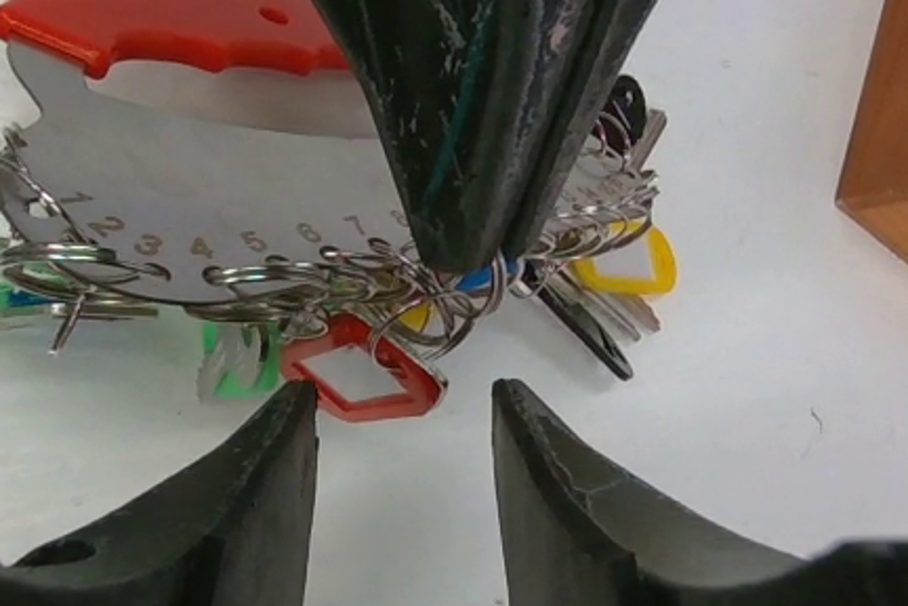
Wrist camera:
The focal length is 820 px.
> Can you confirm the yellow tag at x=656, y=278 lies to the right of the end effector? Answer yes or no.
Yes
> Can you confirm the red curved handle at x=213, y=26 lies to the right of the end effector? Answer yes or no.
No
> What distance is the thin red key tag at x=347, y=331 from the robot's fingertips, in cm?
About 1.8 cm.
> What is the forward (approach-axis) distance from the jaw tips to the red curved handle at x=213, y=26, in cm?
6.9 cm along the approach axis.
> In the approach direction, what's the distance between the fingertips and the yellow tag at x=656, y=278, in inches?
I'd say 2.9 in.
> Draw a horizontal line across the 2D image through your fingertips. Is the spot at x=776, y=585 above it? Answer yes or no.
No.
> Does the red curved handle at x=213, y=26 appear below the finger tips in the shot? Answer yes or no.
No.
